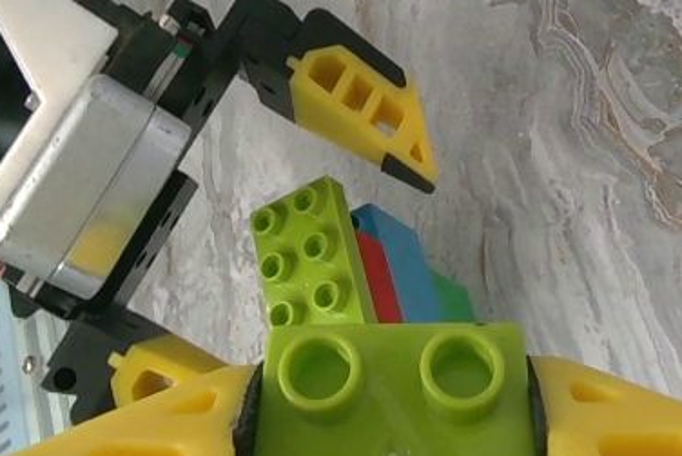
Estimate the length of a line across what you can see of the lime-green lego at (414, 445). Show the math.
Physical span ≈ 3.1 cm
Opposite edges: (256, 445), (534, 445)
Span in pixels = 534 − 256 = 278 px
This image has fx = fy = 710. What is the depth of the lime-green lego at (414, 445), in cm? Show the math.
Depth = focal length × physical span ÷ span in pixels = 710 × 3.1 ÷ 278 = 7.9 cm
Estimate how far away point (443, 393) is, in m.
0.077
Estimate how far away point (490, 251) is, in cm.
30.4
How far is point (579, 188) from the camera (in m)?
0.296
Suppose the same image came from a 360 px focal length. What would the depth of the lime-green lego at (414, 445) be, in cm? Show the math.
Depth = focal length × physical span ÷ span in pixels = 360 × 3.1 ÷ 278 = 4.0 cm
